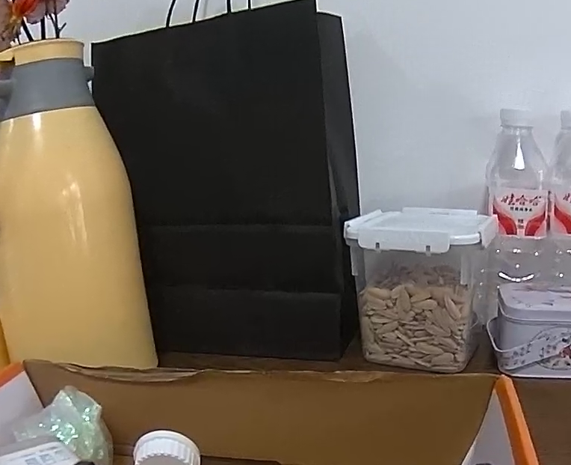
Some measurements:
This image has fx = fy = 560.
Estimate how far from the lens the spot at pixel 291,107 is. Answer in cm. Around 47.2 centimetres.
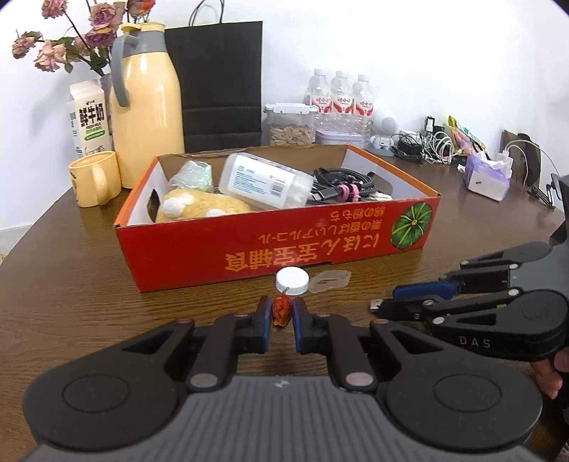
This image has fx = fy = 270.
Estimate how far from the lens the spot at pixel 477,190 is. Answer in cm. Around 49.2 centimetres.
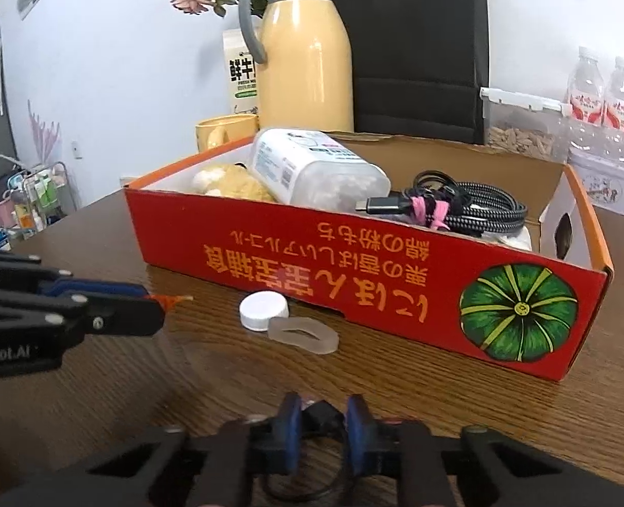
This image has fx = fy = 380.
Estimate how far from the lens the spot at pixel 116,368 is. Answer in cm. Around 19.9 centimetres.
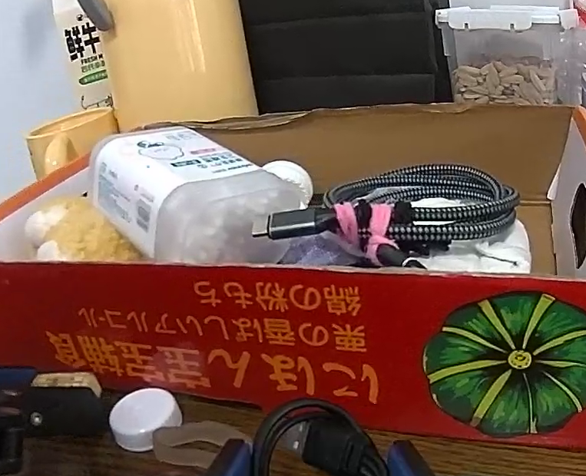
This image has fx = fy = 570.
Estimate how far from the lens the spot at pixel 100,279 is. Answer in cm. Around 21.0 centimetres.
